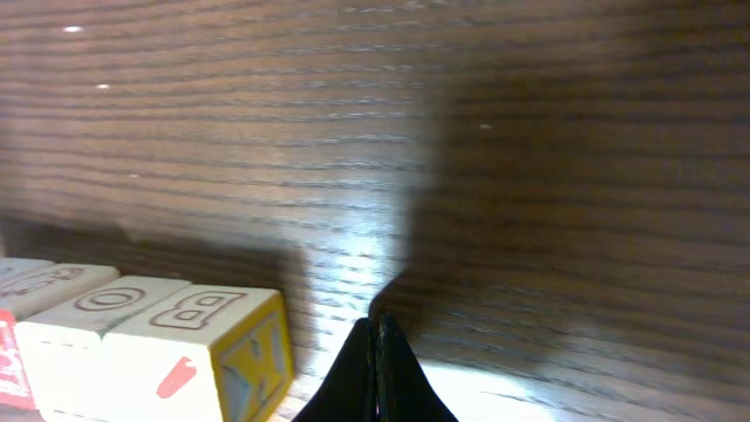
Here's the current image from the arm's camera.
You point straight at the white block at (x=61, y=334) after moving 74 mm to the left and 6 mm up.
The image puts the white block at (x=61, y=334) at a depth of 91 mm.
